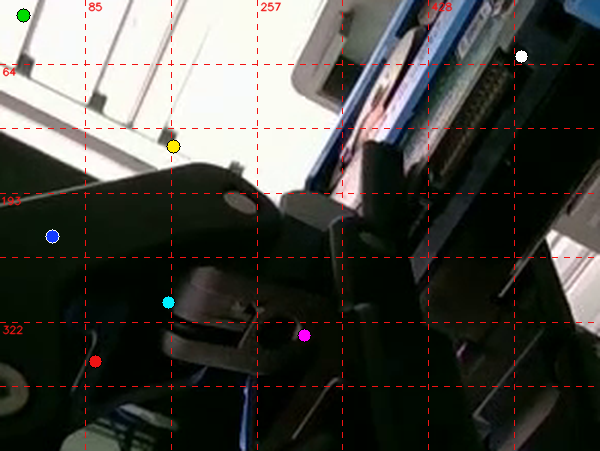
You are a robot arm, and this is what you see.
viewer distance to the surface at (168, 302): 4.2 inches
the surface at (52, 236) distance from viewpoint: 3.7 inches
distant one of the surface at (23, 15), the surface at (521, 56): The surface at (23, 15)
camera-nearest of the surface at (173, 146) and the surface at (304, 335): The surface at (304, 335)
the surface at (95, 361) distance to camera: 3.9 inches
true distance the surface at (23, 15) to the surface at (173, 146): 3.8 inches
